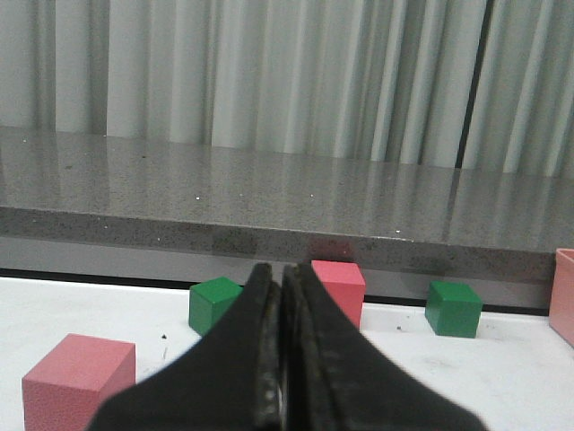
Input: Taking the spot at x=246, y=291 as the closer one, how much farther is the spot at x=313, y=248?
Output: ~48.0 cm.
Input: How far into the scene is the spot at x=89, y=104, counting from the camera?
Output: ~112.9 cm.
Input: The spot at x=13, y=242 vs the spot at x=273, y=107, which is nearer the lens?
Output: The spot at x=13, y=242.
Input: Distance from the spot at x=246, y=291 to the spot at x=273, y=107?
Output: ~111.4 cm.
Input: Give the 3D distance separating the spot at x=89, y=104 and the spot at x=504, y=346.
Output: ~105.5 cm.
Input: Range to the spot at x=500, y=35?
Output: ~113.0 cm.
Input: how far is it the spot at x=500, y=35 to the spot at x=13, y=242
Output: ~115.3 cm.
